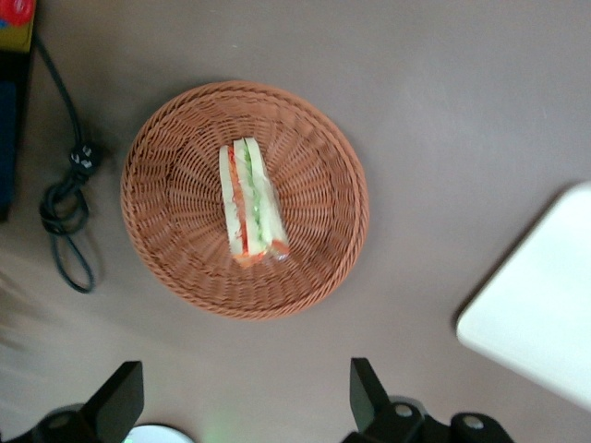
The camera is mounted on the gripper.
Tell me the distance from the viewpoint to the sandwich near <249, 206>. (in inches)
14.7
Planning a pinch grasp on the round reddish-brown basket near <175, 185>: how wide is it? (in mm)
288
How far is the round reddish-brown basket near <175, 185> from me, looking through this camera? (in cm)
45.8
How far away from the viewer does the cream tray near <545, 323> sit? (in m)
0.512
